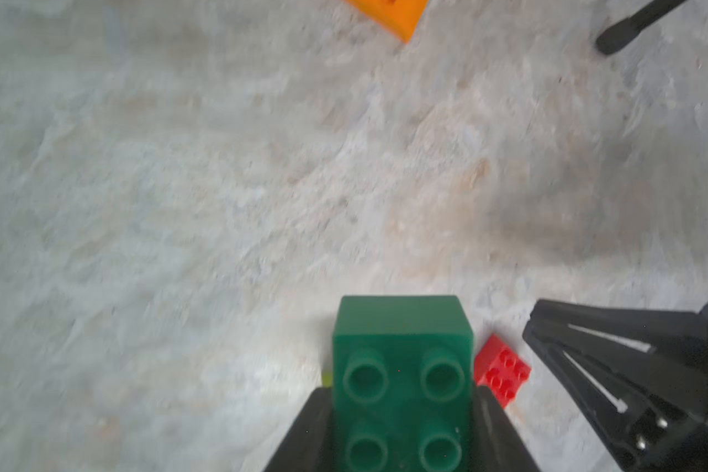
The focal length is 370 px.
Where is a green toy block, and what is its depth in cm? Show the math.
Pixel: (400, 339)
Edges: (333, 399), (470, 399)
Size in the image = 470 - 333 = 137 px
Physical size ~ 2.9 cm
Depth = focal length * physical size / size in the image = 370 * 2.9 / 137 = 7.8 cm
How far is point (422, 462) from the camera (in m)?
0.077
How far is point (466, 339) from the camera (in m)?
0.080
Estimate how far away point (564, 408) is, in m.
0.307
